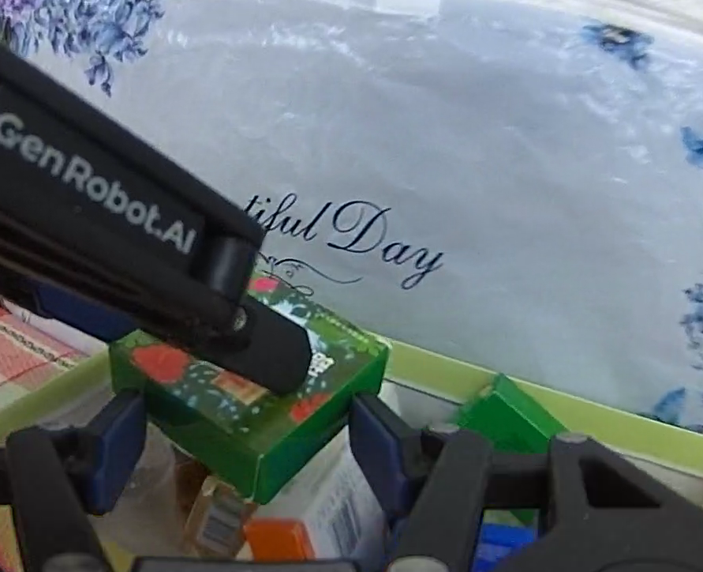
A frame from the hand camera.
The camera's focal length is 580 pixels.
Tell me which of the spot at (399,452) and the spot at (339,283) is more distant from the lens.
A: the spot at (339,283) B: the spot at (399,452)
A: the spot at (339,283)
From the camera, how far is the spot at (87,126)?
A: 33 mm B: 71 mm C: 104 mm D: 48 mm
B: 71 mm
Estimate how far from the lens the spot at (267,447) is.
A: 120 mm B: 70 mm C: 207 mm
A: 120 mm
